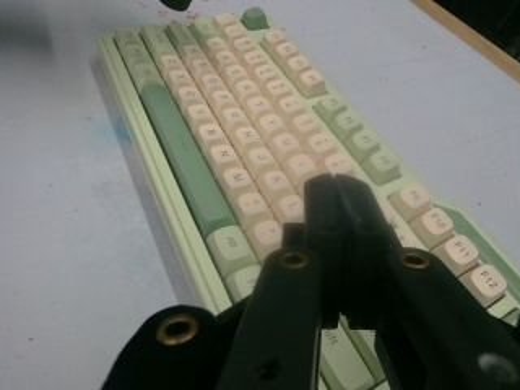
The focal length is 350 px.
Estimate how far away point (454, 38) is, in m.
0.45
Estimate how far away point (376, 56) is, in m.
0.37
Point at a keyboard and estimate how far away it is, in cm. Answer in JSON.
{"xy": [244, 125], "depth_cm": 21.9}
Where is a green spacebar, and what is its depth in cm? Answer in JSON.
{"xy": [210, 212], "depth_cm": 17.5}
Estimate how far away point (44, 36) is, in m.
0.28
